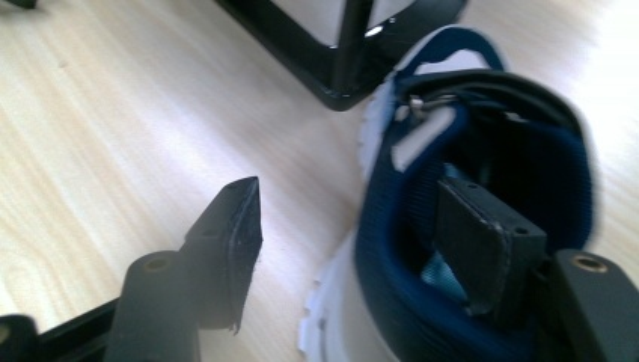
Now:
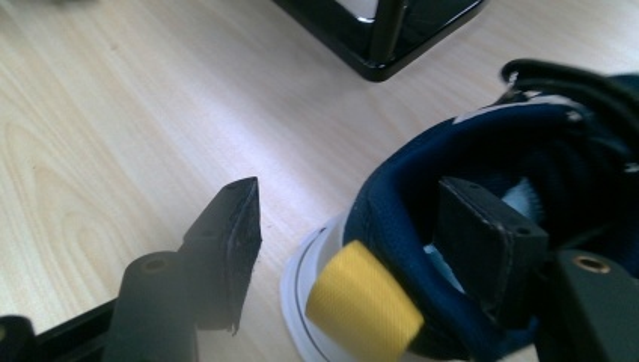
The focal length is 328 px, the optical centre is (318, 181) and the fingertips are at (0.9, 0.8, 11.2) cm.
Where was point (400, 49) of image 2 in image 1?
[363, 77]
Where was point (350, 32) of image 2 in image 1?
[314, 59]
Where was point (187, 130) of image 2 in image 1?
[138, 158]
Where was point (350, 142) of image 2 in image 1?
[310, 174]
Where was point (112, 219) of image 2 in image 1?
[47, 257]
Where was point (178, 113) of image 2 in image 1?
[129, 139]
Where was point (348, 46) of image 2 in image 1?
[312, 74]
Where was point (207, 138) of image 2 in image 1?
[158, 166]
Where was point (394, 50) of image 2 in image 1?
[357, 79]
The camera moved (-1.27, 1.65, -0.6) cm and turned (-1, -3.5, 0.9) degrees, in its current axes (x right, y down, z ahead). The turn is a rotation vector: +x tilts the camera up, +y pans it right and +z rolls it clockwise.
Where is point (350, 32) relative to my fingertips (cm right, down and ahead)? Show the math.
In image 1: (314, 59)
Lens distortion: small
Corrected for the turn = (314, 59) rotated by (1, 3.5, -0.9) degrees = (332, 52)
Disparity in y = 52 - 32 = 20 px
Pixels from centre = 52 - 181 = -129 px
Depth = (focal length · move down - pixels from centre · move ahead) / disparity = (328 · 1.65 - (-129) · (-0.6)) / 20 = (541.2 - 77.4) / 20 = 463.8 / 20 = 23.2 cm
Right of the camera = (x - centre x) · depth / focal length = (350 - 318) · 23.2 / 328 = 2.3 cm
Down from the camera = (y - centre y) · depth / focal length = (32 - 181) · 23.2 / 328 = -10.5 cm
From the fingertips = (right, down, depth) - fingertips = (2.3, -10.5, 23.2) - (0.9, 0.8, 11.2) = (1.4, -11.3, 12.0) cm
If I closed now, would that point be between the fingertips? no
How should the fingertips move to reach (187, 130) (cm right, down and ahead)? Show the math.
In image 1: (138, 158)
Lens distortion: small
Corrected for the turn = (138, 158) rotated by (1, 3.5, -0.9) degrees = (163, 156)
Disparity in y = 156 - 130 = 26 px
Pixels from centre = 156 - 181 = -25 px
Depth = (focal length · move down - pixels from centre · move ahead) / disparity = (328 · 1.65 - (-25) · (-0.6)) / 26 = (541.2 - 15) / 26 = 526.2 / 26 = 20.2 cm
Right of the camera = (x - centre x) · depth / focal length = (187 - 318) · 20.2 / 328 = -8.1 cm
Down from the camera = (y - centre y) · depth / focal length = (130 - 181) · 20.2 / 328 = -3.1 cm
From the fingertips = (right, down, depth) - fingertips = (-8.1, -3.1, 20.2) - (0.9, 0.8, 11.2) = (-9.0, -3.9, 9.0) cm
If I closed now, would that point be between the fingertips? no
